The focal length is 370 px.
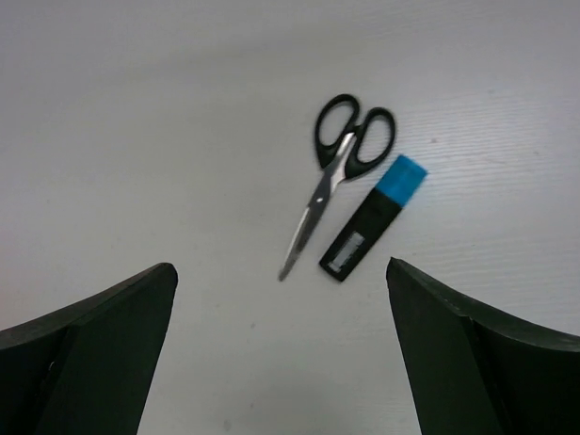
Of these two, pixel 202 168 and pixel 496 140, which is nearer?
pixel 496 140

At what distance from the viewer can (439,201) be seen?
27.9cm

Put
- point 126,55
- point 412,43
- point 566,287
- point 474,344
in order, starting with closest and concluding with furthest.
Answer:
point 474,344 < point 566,287 < point 412,43 < point 126,55

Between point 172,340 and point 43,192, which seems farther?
point 43,192

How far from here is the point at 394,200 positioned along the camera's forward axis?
27.2 cm

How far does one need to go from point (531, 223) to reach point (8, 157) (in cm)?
47.2

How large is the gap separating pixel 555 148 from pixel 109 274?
374 mm

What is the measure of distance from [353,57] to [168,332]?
0.908ft

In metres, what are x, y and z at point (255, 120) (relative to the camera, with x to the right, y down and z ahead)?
(-0.029, -0.082, 0.317)

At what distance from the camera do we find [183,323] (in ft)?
1.027

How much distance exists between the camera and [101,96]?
1.159ft

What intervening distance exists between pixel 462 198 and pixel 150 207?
25.9 cm

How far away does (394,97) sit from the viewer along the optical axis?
11.57 inches

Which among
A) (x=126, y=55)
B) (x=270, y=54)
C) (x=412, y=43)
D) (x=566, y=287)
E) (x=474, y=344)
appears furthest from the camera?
(x=126, y=55)

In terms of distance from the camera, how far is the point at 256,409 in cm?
29.3

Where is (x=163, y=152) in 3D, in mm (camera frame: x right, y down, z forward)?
(-113, -58, 333)

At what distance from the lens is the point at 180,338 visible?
1.024 ft

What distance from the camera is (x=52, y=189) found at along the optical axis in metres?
0.355

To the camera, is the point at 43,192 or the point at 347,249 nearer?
the point at 347,249

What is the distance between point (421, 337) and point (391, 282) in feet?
0.116

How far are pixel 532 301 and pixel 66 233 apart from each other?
1.290 ft

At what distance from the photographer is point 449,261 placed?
273mm

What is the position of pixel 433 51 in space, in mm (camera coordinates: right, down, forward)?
(113, -131, 291)
